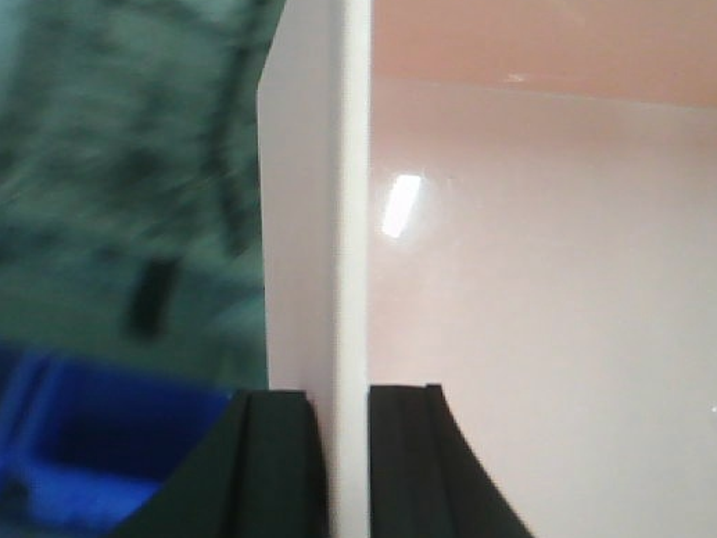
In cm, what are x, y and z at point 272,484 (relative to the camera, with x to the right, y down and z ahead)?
(-1.1, 2.7, 8.6)

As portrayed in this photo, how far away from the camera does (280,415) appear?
9.9cm

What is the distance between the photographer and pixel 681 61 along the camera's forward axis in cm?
22.0

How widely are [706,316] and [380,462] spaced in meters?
0.191

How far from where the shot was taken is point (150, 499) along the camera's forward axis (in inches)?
3.15

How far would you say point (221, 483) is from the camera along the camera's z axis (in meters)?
0.082

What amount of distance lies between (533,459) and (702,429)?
0.062 m

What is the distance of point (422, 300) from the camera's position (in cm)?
21.4

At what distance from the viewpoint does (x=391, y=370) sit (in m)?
0.210

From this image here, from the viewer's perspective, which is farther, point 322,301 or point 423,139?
point 423,139

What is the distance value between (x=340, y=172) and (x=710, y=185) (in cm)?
19.0

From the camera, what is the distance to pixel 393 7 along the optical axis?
18.5 centimetres

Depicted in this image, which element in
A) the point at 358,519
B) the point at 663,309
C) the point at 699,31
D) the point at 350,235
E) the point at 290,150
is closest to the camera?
the point at 358,519

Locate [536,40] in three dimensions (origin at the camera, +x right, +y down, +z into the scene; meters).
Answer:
(0.053, -0.068, 0.205)

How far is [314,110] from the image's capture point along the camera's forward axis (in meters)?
0.118

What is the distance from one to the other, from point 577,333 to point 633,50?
0.294 ft

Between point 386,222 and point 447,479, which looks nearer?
point 447,479

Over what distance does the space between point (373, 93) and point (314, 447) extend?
0.147 metres

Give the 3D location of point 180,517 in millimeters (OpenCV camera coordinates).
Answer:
(-20, 28, 76)

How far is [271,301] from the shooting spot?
19.9 cm

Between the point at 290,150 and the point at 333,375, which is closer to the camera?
the point at 333,375

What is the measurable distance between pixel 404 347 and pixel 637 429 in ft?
0.270

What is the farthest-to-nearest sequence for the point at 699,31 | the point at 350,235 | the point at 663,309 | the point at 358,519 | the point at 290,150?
the point at 663,309 → the point at 699,31 → the point at 290,150 → the point at 350,235 → the point at 358,519
